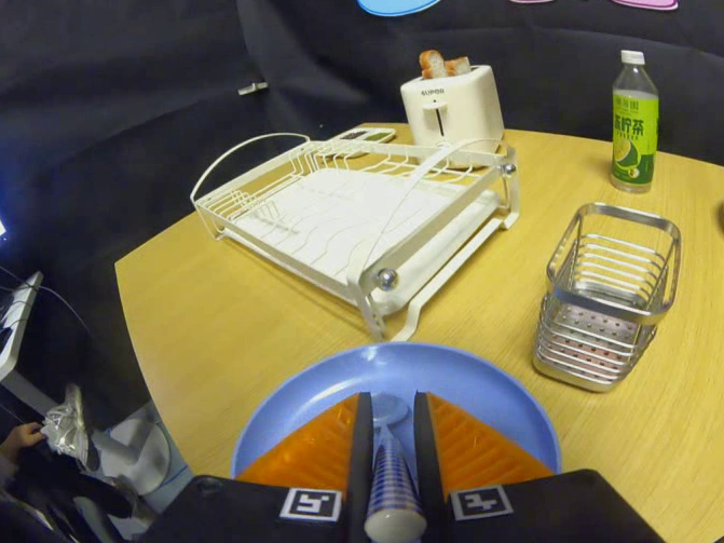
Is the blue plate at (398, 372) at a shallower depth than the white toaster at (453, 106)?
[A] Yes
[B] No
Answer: A
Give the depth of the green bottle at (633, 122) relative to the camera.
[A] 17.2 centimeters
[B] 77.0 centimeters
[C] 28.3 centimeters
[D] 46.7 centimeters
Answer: C
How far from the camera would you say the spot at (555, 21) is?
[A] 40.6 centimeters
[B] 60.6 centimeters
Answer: A
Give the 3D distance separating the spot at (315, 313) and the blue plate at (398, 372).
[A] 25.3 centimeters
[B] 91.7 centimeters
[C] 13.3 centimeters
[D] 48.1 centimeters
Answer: C
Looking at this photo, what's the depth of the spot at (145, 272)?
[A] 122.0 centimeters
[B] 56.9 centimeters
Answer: B
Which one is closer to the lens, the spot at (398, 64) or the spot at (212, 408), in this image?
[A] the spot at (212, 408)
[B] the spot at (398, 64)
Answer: A
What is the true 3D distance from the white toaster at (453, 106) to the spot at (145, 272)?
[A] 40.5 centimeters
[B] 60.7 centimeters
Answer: B
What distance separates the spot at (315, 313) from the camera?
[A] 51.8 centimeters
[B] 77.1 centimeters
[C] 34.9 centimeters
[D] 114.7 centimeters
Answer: C
